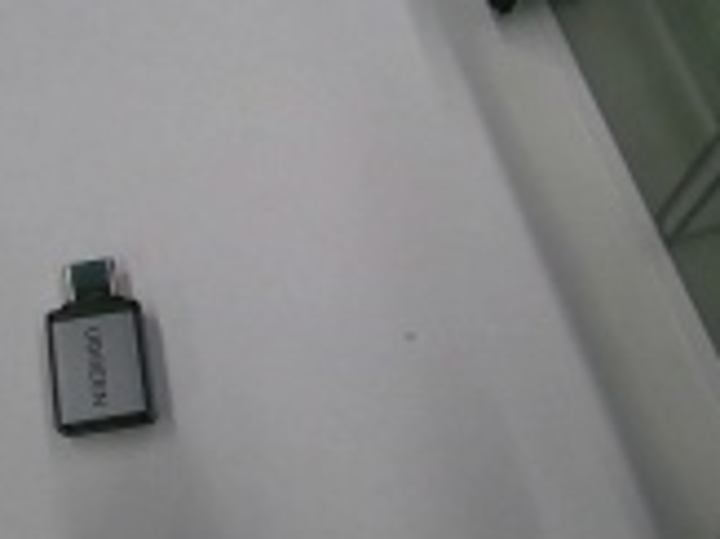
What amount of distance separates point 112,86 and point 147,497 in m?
0.072

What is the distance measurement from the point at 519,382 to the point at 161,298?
2.25 inches

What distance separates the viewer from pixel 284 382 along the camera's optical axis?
0.479ft

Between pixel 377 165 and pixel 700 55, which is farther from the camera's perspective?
pixel 377 165

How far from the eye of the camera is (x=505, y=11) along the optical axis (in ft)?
0.557

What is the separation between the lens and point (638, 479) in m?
0.144

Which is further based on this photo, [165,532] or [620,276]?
[620,276]

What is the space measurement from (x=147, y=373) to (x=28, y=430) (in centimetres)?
2.1

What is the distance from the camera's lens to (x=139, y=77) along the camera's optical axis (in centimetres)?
16.7

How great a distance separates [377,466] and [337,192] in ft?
0.151

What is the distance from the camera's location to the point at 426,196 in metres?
0.161

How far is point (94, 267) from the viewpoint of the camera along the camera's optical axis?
145mm

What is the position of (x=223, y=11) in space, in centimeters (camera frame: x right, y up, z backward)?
(-2.5, 4.6, -17.3)

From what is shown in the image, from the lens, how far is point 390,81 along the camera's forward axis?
0.556 feet

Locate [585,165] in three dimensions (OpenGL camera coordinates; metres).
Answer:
(0.037, 0.017, -0.165)

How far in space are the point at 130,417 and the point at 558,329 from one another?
0.220 ft

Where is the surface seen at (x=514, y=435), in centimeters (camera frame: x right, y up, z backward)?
(2.3, -2.5, -14.5)

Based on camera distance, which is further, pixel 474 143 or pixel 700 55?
pixel 474 143

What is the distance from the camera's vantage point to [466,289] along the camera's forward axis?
154 millimetres

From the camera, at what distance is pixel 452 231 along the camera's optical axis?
15.8cm
